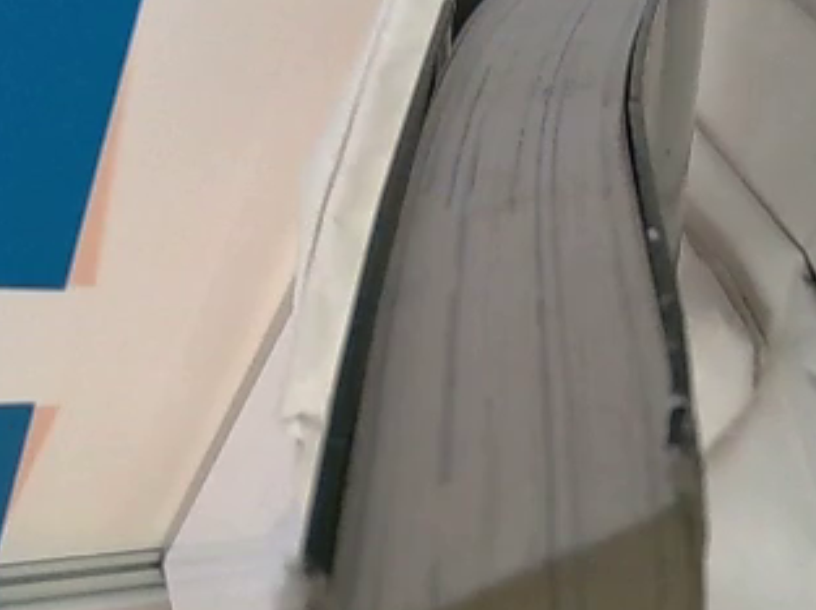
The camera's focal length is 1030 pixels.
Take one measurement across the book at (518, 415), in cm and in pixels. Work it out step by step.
Actual size ≈ 1.8 cm
Edges: (330, 412), (693, 418)
Size in the image = √((693 − 330)² + (418 − 412)²) = 363 px
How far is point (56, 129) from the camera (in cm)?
52.5
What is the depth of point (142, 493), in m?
0.86
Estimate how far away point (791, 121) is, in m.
0.32
